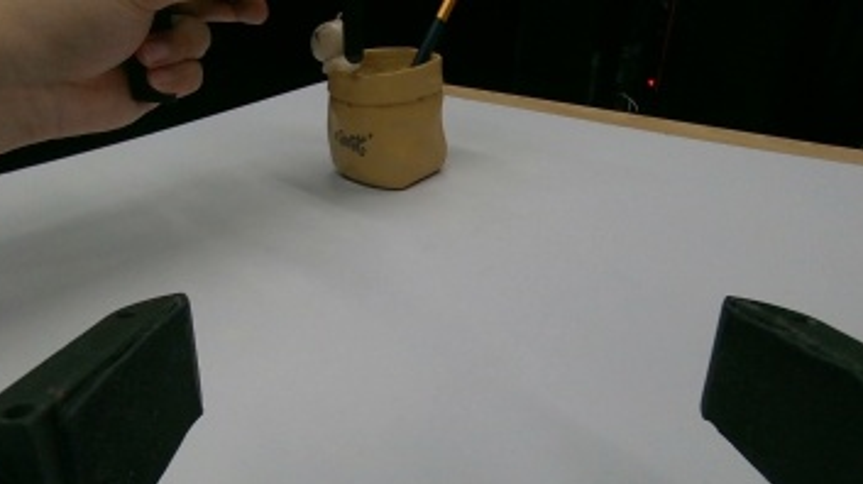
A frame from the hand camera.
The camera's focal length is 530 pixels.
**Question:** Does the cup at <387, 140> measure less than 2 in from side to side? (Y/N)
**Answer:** N.

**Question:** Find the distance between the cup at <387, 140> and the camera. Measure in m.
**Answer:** 0.342 m.

